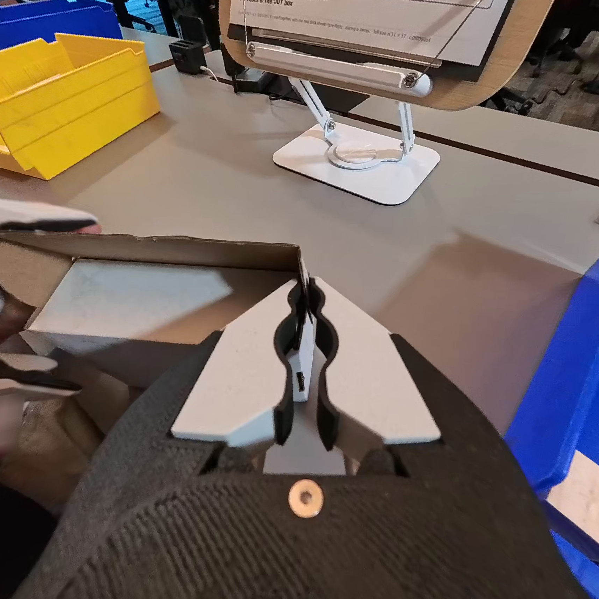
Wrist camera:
greater camera distance (point (115, 175), point (237, 72))	point (237, 72)
greater camera distance (point (155, 314), point (394, 301))	point (394, 301)
greater camera distance (point (246, 178), point (544, 306))	point (246, 178)
range to point (444, 161) (centimetres)	42.9
3D distance between point (444, 161) and point (115, 175) (centimetres)	50.3
